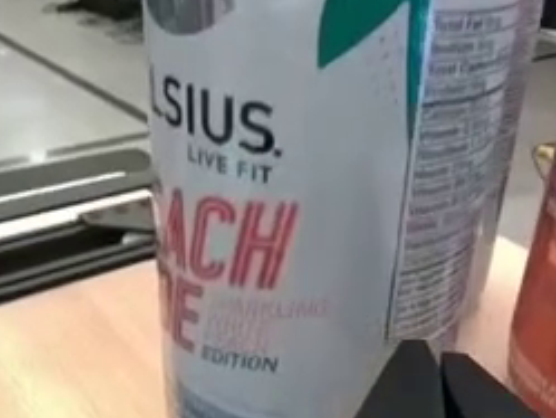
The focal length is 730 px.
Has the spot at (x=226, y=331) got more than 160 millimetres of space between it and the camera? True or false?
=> false
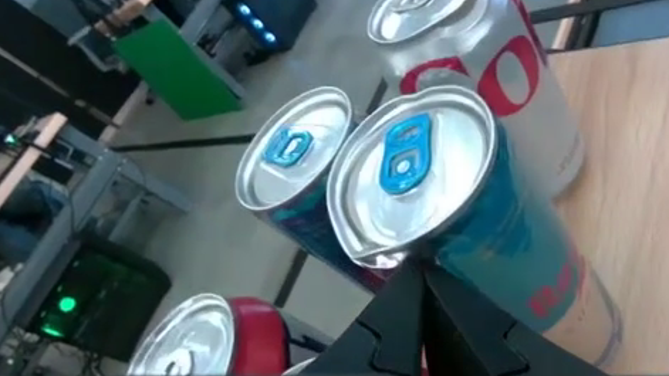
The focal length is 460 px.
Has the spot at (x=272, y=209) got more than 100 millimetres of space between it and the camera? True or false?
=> true
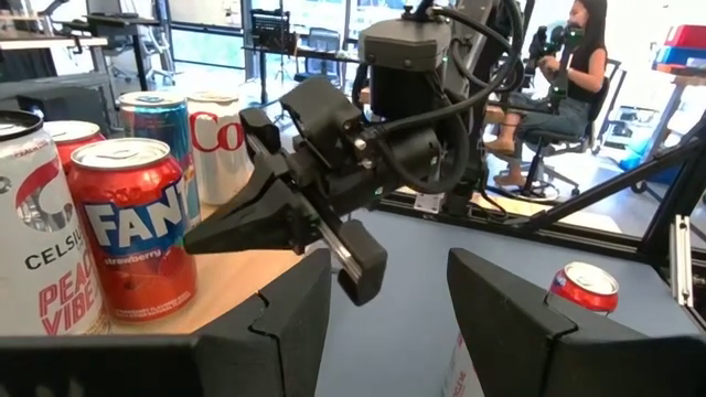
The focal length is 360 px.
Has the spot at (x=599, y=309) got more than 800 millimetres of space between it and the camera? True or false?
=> false
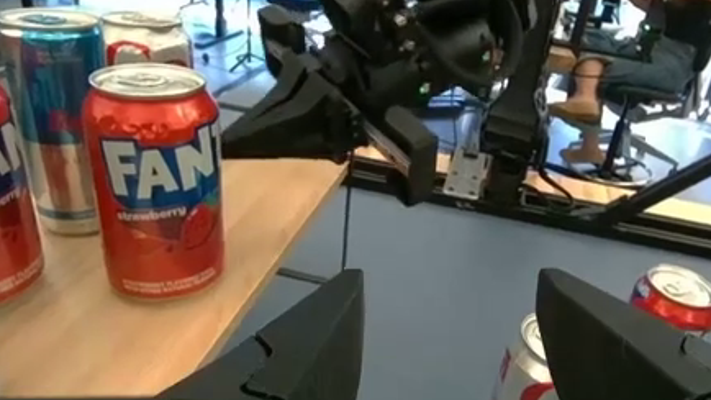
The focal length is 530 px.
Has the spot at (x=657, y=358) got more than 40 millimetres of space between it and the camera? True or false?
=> true
